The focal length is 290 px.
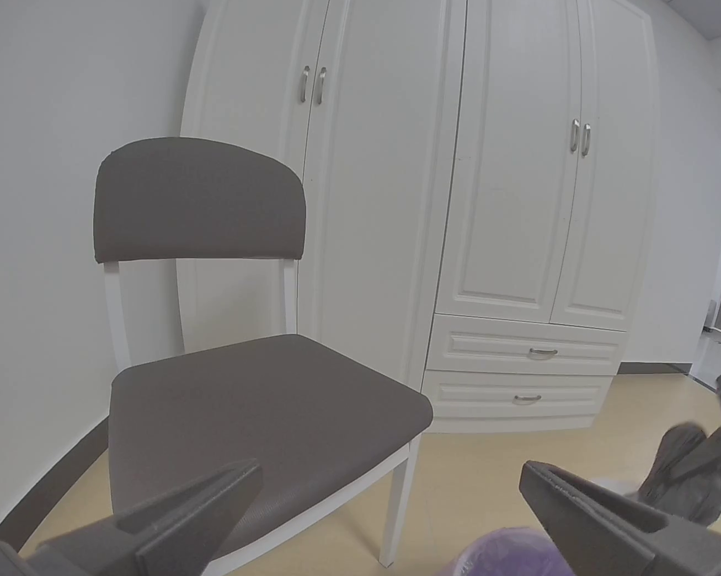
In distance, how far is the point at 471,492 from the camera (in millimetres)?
638

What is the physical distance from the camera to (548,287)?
31.04 inches

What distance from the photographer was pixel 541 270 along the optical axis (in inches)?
30.71

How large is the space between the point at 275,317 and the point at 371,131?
1.922 ft

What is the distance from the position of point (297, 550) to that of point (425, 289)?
0.74m

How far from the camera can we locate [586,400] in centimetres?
85.4

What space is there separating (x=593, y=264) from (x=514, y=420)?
2.052 feet

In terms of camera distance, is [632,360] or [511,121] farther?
[632,360]

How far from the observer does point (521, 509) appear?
560 mm

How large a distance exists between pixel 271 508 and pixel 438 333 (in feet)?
2.32

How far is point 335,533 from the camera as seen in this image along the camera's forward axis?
0.52m

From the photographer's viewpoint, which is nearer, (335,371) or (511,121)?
(335,371)

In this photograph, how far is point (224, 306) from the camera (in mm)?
830

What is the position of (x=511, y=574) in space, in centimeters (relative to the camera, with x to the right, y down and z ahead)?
(23.7, 45.8, 27.9)

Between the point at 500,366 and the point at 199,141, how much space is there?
973 millimetres

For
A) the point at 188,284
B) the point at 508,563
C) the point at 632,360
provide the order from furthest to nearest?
the point at 632,360, the point at 188,284, the point at 508,563

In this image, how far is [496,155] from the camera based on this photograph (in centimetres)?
72.5

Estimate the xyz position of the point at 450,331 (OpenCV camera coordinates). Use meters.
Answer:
(0.268, 0.127, 0.821)

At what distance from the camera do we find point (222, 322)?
840 millimetres

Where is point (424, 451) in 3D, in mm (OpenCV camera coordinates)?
(204, 532, 822)

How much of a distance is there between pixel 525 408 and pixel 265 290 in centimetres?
96.9

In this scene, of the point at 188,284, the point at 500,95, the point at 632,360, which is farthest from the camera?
the point at 632,360

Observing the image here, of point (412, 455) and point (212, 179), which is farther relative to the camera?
point (212, 179)
